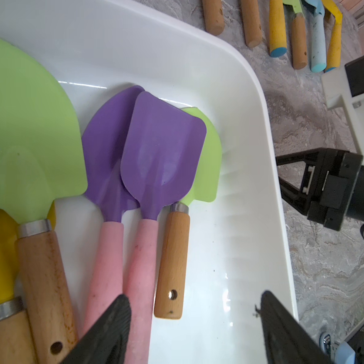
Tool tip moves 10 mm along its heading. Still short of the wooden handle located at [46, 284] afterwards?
yes
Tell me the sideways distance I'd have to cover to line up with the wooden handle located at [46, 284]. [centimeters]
left: 9.0 cm
